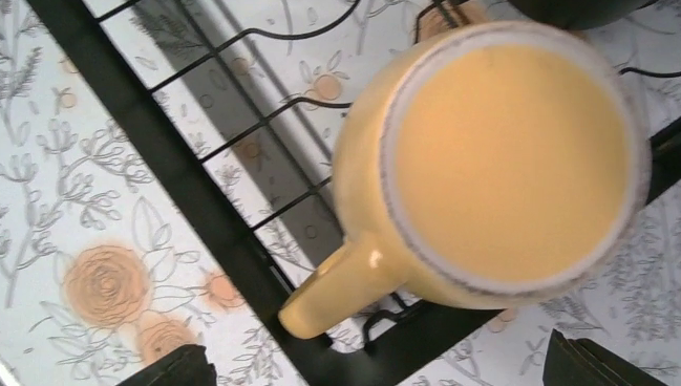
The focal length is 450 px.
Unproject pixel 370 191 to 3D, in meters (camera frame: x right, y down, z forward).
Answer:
(0.007, 0.000, 0.093)

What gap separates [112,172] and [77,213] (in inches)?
1.01

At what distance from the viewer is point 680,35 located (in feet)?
0.691

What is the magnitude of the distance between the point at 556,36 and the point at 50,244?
9.10 inches

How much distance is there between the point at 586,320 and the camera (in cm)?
21.1

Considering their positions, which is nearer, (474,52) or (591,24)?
(474,52)

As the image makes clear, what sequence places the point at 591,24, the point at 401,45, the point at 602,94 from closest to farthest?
the point at 602,94, the point at 591,24, the point at 401,45

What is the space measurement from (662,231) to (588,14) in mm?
115

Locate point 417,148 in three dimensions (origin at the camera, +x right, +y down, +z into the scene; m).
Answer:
(0.015, -0.009, 0.089)

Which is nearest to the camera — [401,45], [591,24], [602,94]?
[602,94]

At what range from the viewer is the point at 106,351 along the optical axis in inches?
8.69

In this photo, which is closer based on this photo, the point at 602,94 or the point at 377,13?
the point at 602,94

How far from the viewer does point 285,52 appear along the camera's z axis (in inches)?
8.63

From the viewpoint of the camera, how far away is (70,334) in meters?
0.222

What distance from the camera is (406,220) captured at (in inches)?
3.48

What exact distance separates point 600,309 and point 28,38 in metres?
0.303

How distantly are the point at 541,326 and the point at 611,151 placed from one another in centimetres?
15.3

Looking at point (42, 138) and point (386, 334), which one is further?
point (42, 138)

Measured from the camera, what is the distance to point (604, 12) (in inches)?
6.80

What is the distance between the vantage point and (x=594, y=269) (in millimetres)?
89

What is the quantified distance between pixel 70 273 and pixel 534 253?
21.5 centimetres

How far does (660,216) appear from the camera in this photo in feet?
0.690

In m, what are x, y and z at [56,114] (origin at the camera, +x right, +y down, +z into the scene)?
(-0.132, -0.036, 0.224)
